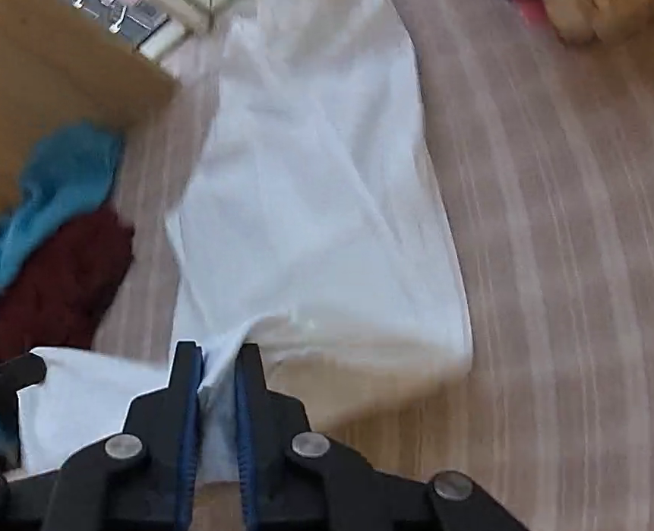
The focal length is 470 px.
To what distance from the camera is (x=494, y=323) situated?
0.784 feet

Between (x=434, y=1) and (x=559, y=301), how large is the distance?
23.9cm

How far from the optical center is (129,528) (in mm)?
63

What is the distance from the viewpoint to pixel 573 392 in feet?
0.666

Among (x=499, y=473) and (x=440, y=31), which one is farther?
(x=440, y=31)

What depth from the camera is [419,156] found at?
0.910ft

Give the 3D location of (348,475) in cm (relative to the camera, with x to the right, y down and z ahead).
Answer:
(0.5, 3.6, 7.5)

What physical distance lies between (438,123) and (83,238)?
1.361 ft

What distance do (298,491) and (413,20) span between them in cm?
34.7

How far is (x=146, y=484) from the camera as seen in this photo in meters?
0.070

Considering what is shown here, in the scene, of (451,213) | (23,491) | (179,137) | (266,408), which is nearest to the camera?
(23,491)

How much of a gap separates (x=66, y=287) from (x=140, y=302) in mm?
112

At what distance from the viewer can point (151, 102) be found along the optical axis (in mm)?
534

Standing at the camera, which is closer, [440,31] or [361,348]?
[361,348]

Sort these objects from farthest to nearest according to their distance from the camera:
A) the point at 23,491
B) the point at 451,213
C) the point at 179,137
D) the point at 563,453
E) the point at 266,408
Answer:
1. the point at 179,137
2. the point at 451,213
3. the point at 563,453
4. the point at 266,408
5. the point at 23,491

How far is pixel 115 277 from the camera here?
1.527 ft

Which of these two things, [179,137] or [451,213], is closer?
[451,213]

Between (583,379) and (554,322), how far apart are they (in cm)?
3.3

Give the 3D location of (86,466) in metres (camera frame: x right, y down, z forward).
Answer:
(-0.038, 0.035, 0.066)

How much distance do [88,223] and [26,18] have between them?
0.852 feet

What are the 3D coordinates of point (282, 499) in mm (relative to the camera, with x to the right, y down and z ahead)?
(-6, 39, 72)

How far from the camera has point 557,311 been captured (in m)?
0.220

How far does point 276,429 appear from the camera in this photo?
89 millimetres
